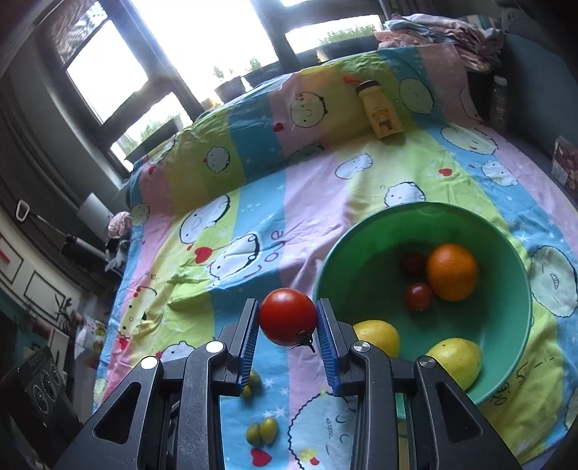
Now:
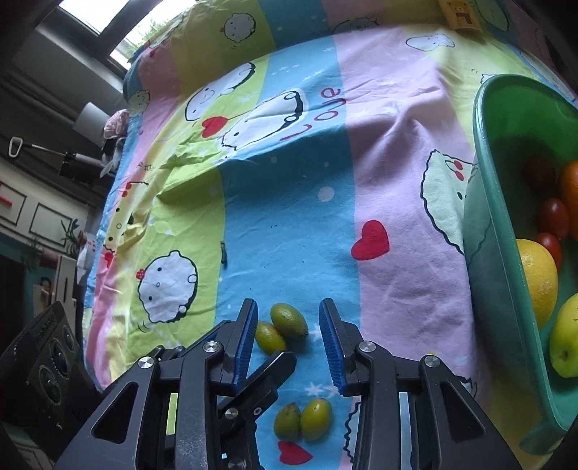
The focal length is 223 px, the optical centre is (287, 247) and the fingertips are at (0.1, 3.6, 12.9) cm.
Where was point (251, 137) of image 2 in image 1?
[228, 271]
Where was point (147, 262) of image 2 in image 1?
[163, 347]
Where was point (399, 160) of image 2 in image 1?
[306, 287]
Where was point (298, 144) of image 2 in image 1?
[253, 281]
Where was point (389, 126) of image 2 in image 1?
[301, 267]
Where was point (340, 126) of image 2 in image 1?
[275, 269]
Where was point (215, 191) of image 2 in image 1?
[208, 306]
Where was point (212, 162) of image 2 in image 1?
[204, 287]
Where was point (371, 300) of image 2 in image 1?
[293, 363]
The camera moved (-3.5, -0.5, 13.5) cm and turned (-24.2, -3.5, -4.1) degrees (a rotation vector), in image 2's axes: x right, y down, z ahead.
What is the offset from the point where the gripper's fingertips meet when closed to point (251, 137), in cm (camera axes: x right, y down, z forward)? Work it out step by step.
Match in image 1: (228, 271)
Lens distortion: too large to triangulate
Depth by eye ≈ 20.3 cm
Right of the camera ≈ -3.5 cm
Down from the camera ≈ -11.0 cm
Offset = (right, down, depth) - fingertips = (-3.5, -11.0, 20.3) - (0.1, 3.6, 12.9) = (-3.6, -14.6, 7.4) cm
If I closed now, would that point be between the fingertips? no
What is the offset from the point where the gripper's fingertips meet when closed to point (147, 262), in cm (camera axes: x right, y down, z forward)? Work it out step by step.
Match in image 1: (163, 347)
Lens distortion: too large to triangulate
Depth by eye ≈ 20.6 cm
Right of the camera ≈ -15.1 cm
Down from the camera ≈ 1.6 cm
Offset = (right, down, depth) - fingertips = (-15.1, 1.6, 20.6) - (0.1, 3.6, 12.9) = (-15.2, -2.0, 7.7) cm
If I closed now, would that point be between the fingertips? no
